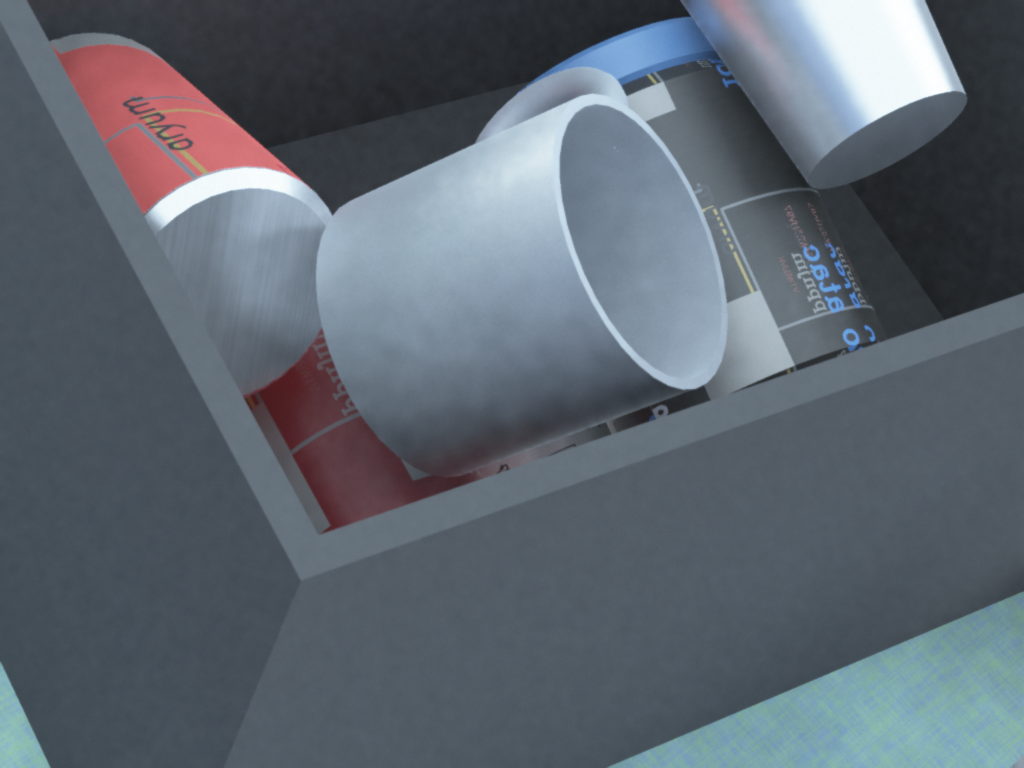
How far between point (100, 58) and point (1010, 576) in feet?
1.122

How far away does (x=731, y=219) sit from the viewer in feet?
2.306

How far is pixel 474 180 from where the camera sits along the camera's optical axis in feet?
2.092

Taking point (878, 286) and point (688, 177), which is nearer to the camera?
point (688, 177)

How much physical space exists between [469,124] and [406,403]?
0.817 feet

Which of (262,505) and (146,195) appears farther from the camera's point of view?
(146,195)

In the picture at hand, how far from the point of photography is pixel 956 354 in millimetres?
588

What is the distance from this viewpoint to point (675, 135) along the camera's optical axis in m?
0.707

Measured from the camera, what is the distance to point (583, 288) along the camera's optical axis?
0.614 m

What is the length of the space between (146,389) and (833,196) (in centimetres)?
42.1

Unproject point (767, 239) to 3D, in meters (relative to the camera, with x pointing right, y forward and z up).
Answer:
(0.075, 0.704, 0.042)

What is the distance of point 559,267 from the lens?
61.6 centimetres

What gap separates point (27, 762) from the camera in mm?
699

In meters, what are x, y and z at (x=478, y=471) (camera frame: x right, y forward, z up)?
(-0.010, 0.728, -0.026)

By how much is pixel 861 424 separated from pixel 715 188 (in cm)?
13.1

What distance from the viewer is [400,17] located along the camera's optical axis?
819mm

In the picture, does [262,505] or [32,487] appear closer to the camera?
[262,505]
